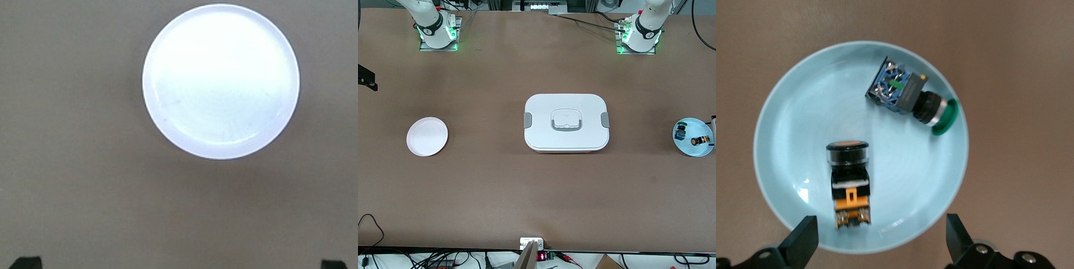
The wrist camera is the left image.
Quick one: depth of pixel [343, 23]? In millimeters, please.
535 mm

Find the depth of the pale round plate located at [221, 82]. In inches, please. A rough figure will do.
22 in

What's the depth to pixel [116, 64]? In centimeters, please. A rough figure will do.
58 cm

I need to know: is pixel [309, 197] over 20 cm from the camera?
Yes

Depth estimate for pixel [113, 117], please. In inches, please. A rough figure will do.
24 in

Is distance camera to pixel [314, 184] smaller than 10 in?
No

